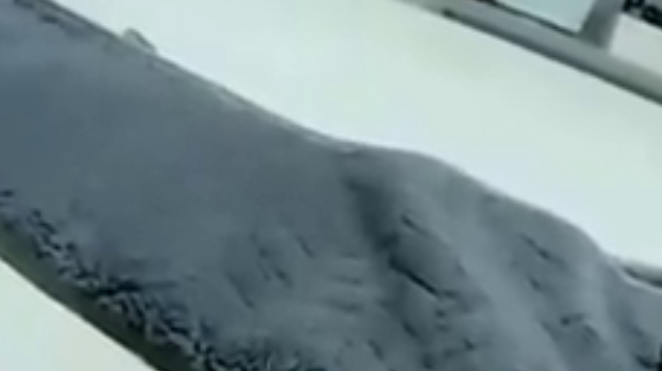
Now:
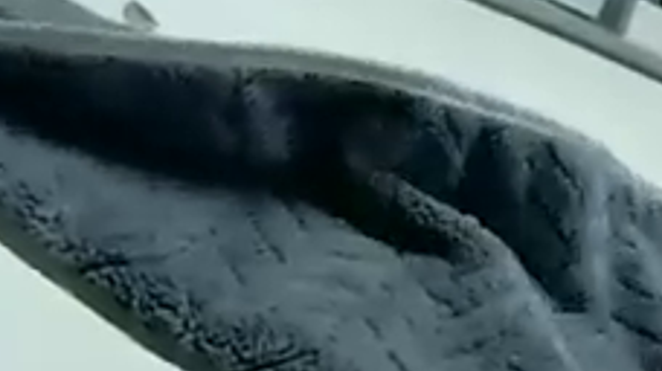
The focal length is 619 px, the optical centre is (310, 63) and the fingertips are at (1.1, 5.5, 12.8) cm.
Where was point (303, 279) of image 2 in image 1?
[308, 303]
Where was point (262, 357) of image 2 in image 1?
out of view
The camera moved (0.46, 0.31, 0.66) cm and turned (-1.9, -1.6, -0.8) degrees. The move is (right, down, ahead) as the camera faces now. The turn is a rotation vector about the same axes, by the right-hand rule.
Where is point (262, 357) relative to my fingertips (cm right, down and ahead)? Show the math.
Same point in image 1: out of view, so can't triangulate
Estimated depth ~ 13.7 cm
Right of the camera ~ -1.1 cm
Down from the camera ~ 7.1 cm
From the fingertips = (right, down, depth) - fingertips = (-1.1, 7.1, 13.7) - (1.1, 5.5, 12.8) = (-2.2, 1.6, 0.9) cm
Between the fingers? maybe
